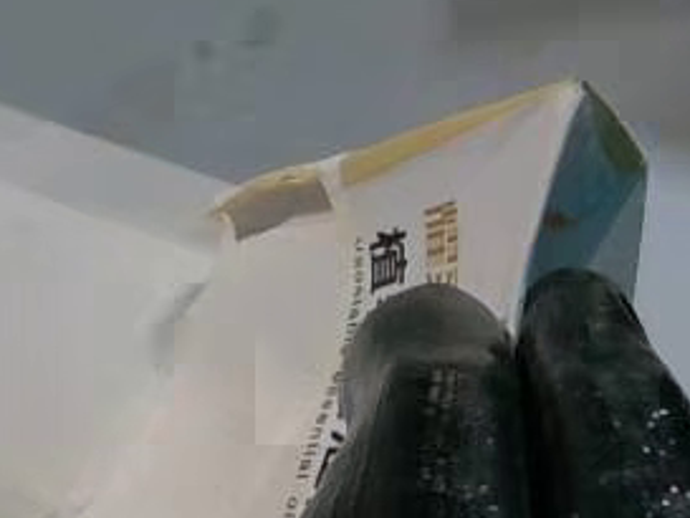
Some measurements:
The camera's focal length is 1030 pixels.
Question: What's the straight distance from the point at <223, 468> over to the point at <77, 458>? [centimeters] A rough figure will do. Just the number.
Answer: 3

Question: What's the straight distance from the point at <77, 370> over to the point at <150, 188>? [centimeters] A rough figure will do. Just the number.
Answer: 4

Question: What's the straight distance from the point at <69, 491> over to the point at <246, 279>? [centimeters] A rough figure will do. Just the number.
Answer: 4

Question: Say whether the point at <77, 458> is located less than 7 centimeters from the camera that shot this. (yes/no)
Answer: No.

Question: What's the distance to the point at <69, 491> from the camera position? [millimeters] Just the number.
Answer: 156

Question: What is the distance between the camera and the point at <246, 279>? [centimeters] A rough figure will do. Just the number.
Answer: 16

